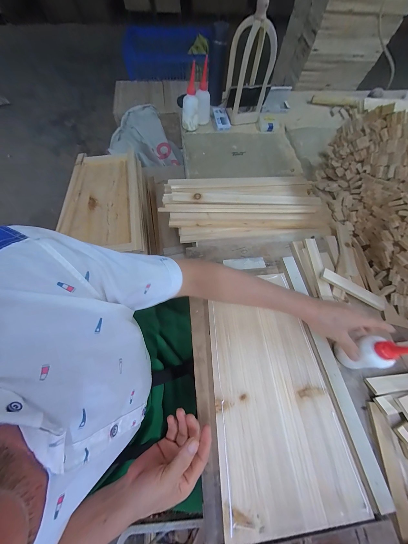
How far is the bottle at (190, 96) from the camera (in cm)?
67.1
